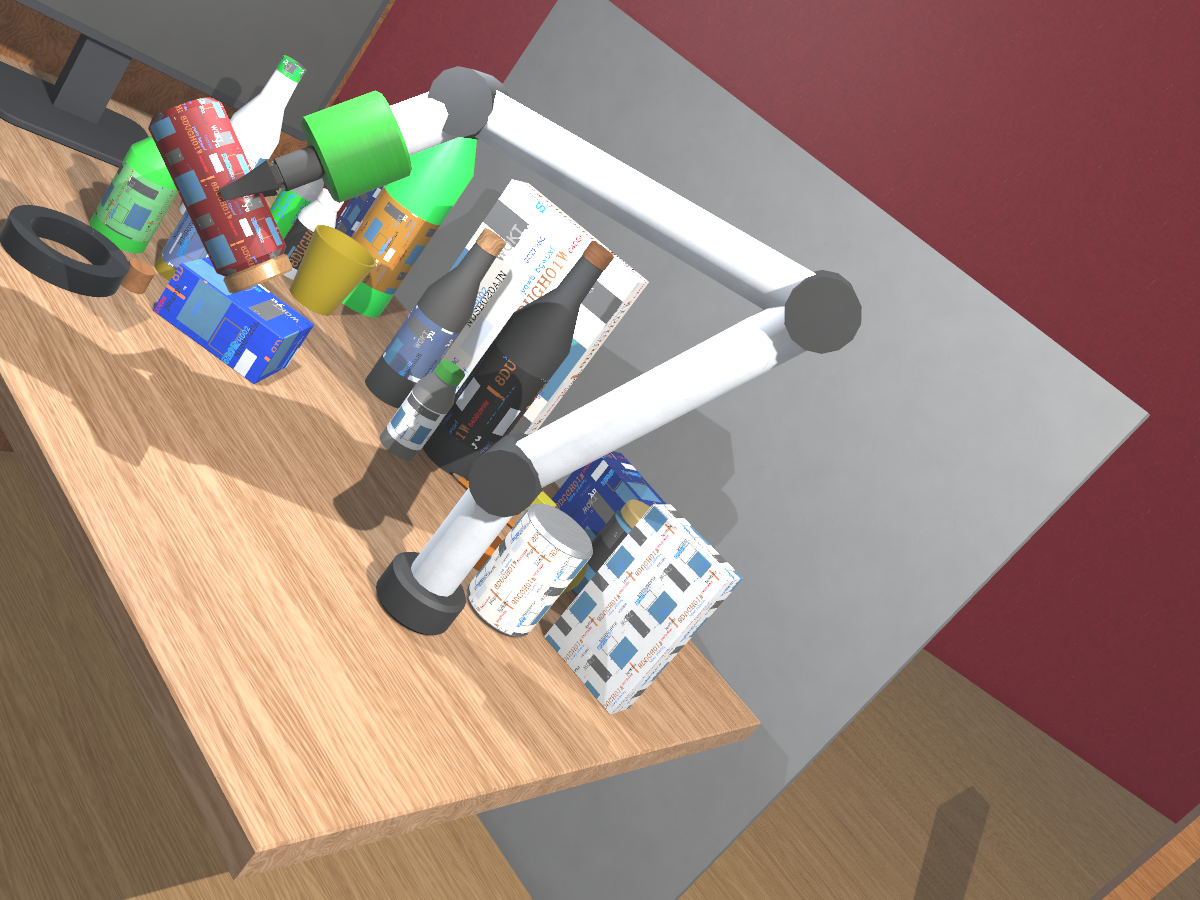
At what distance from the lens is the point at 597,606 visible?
1021 mm

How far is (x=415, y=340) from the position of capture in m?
1.232

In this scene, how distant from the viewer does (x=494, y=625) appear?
3.266ft

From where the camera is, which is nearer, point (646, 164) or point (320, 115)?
point (320, 115)

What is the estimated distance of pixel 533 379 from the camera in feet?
3.861

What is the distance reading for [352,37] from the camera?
4.769 feet

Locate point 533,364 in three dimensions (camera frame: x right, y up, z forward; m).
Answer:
(-0.072, 0.093, 1.167)

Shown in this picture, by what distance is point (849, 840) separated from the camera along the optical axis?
2582 mm

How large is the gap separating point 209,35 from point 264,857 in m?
1.084

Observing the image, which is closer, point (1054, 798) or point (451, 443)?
point (451, 443)

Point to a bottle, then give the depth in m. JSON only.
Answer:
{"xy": [433, 324], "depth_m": 1.224}

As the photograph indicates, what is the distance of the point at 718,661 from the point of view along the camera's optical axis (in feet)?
5.223

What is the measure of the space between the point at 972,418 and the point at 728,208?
50.2 cm

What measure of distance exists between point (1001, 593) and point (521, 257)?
3476 millimetres

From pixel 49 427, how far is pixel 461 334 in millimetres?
553

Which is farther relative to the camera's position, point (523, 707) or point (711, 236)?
point (523, 707)

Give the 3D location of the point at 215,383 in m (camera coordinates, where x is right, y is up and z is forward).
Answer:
(-0.373, 0.064, 1.044)

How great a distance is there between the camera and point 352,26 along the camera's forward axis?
144.4 centimetres
